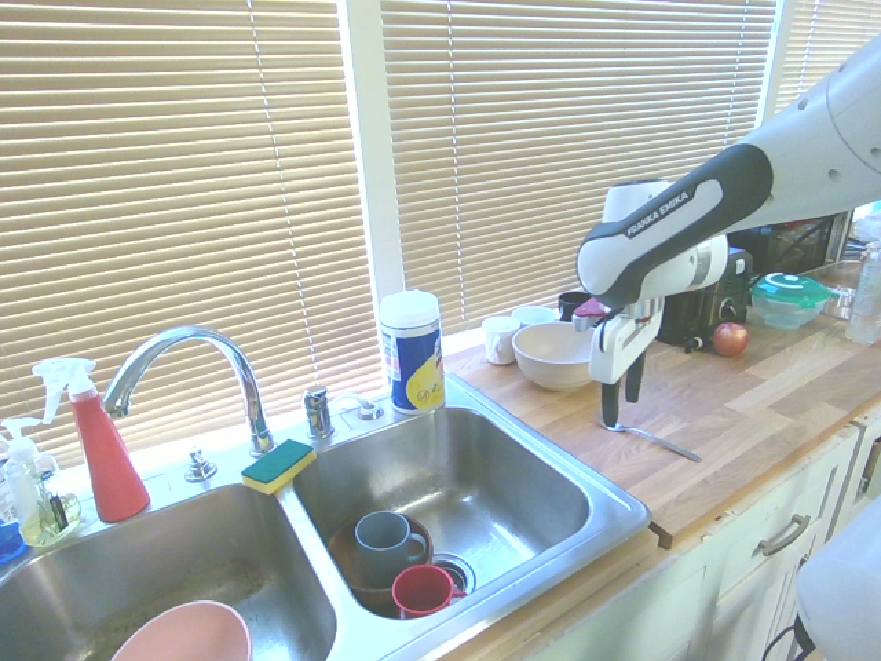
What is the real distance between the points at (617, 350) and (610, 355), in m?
0.014
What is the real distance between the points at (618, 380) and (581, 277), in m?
0.204
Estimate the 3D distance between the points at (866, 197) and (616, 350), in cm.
32.7
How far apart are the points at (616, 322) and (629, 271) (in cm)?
16.3
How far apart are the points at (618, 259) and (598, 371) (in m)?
0.193
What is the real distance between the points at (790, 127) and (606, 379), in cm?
37.0
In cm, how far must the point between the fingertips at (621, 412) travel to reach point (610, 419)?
5.2
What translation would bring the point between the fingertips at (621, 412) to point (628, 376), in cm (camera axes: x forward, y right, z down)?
1.6, 1.6, -5.4
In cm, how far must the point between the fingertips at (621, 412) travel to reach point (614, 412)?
6.1
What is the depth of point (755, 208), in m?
0.455
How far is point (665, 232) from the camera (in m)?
0.522
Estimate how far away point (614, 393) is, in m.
0.764
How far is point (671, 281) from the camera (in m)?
0.609
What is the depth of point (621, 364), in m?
0.735
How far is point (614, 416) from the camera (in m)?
0.786
